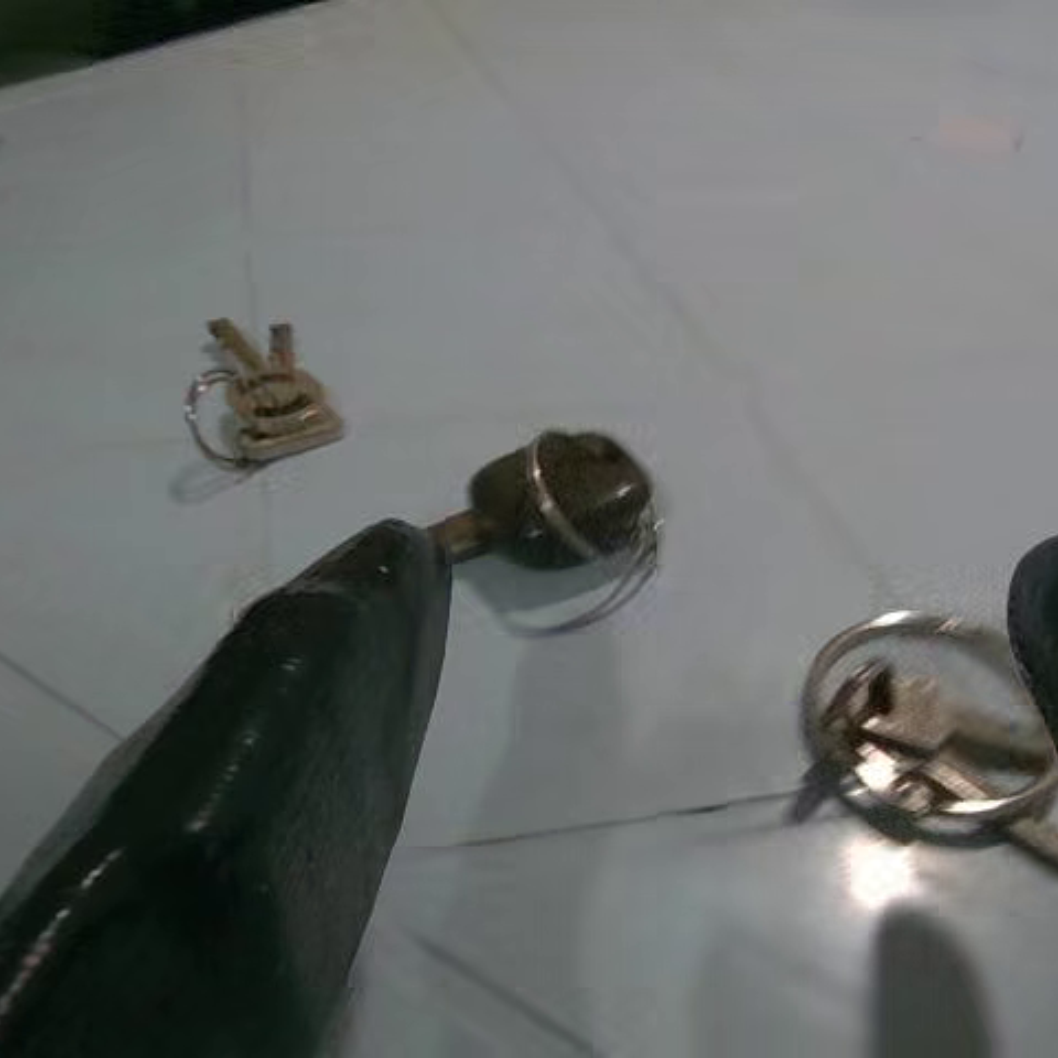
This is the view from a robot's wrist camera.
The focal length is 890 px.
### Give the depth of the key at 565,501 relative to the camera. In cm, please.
15.6 centimeters

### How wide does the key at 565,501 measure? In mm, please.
33 millimeters

